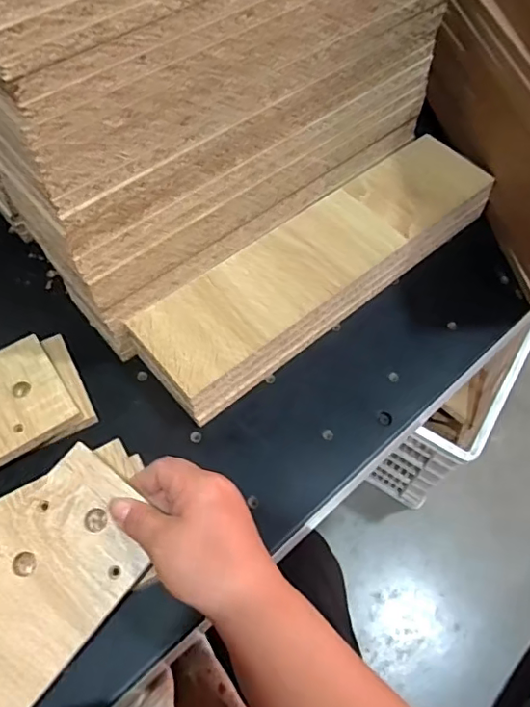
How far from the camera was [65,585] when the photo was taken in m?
0.34

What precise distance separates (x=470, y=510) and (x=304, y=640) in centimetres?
114.6

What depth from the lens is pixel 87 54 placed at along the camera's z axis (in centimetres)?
29.1

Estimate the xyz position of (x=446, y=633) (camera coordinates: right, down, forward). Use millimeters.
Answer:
(398, 613, 1201)

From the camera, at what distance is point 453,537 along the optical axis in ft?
4.27

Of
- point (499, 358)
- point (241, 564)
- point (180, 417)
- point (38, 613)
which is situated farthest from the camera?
point (499, 358)

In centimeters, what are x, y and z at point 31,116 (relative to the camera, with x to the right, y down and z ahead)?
(-12.5, -12.7, 29.3)

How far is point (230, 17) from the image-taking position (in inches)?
13.15

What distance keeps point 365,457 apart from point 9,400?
0.29m

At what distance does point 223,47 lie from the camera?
34.3 cm

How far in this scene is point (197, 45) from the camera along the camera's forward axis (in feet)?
1.08

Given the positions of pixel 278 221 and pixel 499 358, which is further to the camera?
pixel 499 358

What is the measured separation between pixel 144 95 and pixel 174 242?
0.12m

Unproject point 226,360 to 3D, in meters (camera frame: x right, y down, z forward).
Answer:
(-0.030, 0.006, 0.436)

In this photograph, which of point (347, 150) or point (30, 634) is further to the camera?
point (347, 150)

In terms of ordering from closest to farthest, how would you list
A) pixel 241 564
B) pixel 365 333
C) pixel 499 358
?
pixel 241 564
pixel 365 333
pixel 499 358

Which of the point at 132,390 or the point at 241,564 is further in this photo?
the point at 132,390

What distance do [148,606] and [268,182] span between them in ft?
1.11

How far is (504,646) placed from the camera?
117.0 cm

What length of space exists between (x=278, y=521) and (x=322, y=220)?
0.27 metres

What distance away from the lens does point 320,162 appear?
48.9cm

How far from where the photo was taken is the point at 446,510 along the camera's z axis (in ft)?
4.35

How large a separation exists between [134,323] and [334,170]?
0.23 m
